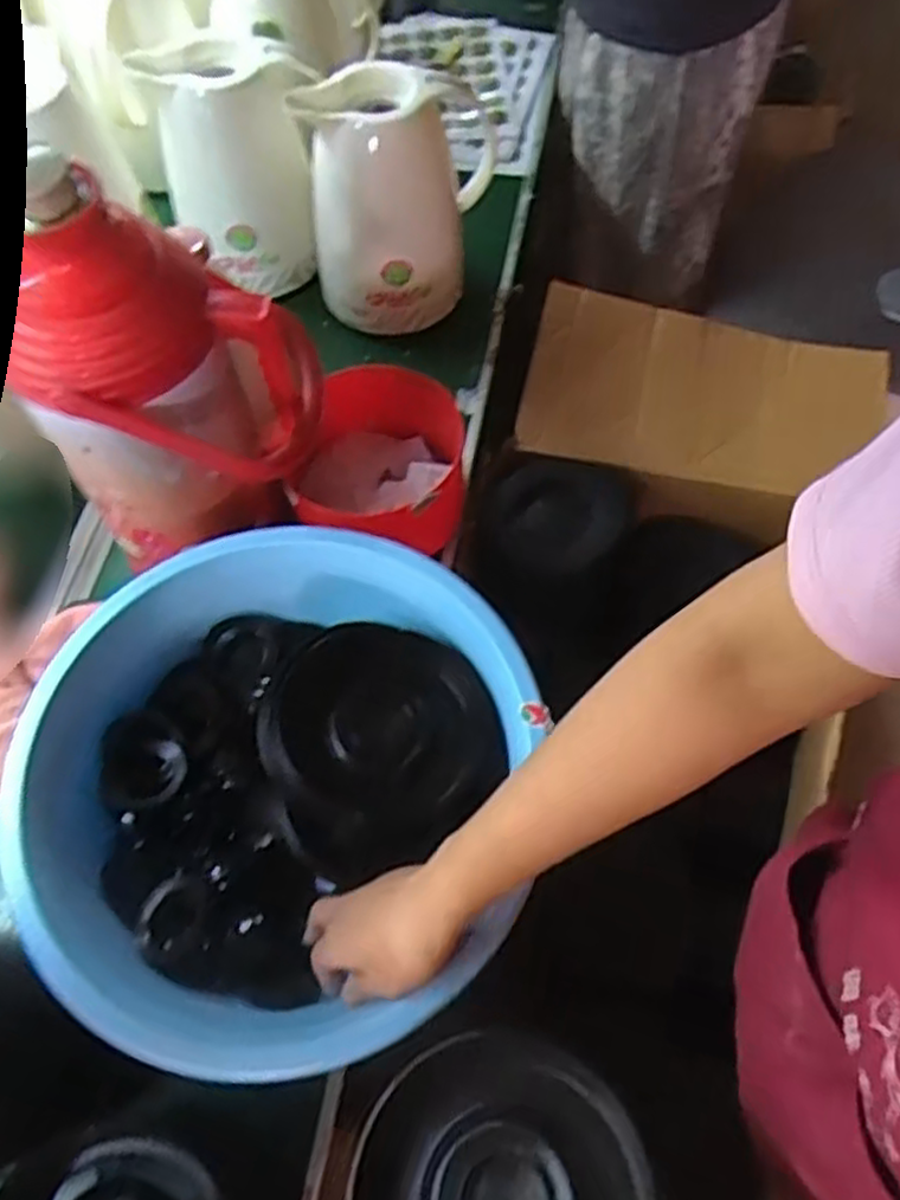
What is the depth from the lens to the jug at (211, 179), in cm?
91.2
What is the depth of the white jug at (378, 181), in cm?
88.0
